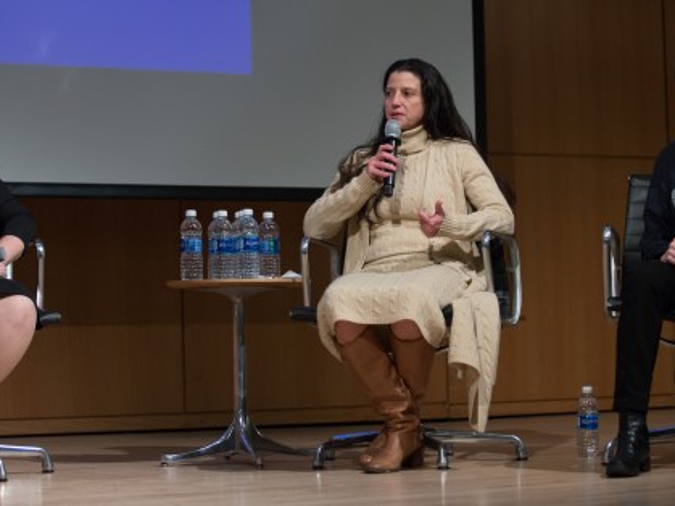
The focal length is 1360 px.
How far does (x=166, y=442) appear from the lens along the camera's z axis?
494cm

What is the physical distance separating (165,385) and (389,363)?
1787 millimetres

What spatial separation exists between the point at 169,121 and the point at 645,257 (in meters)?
1.94

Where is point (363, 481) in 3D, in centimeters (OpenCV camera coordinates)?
(7, 60, 361)

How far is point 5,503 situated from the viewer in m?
3.28

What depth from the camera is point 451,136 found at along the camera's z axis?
414 cm

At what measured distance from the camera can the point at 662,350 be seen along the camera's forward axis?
610 cm

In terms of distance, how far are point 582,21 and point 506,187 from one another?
198 centimetres

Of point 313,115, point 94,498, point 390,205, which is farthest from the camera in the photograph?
point 313,115

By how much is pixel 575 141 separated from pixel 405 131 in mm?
2001

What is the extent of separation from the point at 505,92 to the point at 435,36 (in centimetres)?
58

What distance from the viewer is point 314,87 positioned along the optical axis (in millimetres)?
5200

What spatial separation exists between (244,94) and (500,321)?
65.9 inches

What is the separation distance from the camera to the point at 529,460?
4049 millimetres

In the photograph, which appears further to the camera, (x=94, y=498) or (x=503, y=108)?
(x=503, y=108)

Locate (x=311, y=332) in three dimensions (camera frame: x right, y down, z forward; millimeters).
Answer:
(-106, 328, 5593)

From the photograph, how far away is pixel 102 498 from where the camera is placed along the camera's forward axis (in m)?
3.33

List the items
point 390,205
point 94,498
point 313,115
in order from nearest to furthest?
point 94,498, point 390,205, point 313,115

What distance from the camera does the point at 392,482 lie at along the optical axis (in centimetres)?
355

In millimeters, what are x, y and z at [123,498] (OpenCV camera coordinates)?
(-522, 599, 3330)

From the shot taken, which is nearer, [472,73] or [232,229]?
[232,229]

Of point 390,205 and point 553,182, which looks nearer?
point 390,205

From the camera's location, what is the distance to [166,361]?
5410mm
